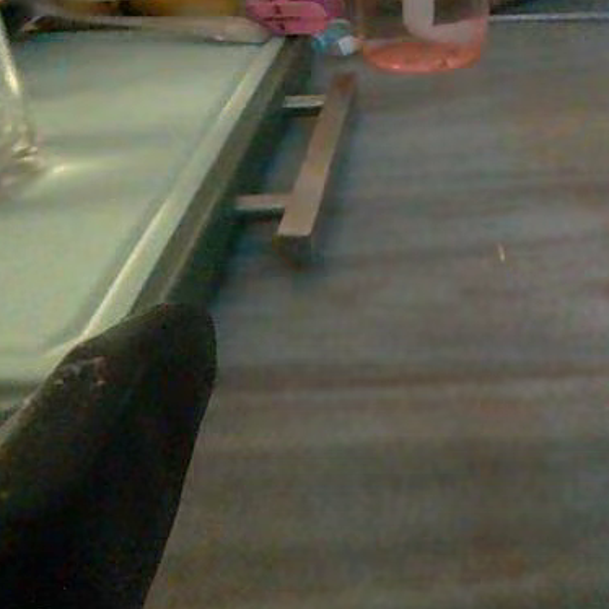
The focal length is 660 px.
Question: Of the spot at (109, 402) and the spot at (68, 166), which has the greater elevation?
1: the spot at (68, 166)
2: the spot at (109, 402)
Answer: 2

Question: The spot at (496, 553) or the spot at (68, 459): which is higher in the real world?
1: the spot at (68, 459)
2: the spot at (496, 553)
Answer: 1

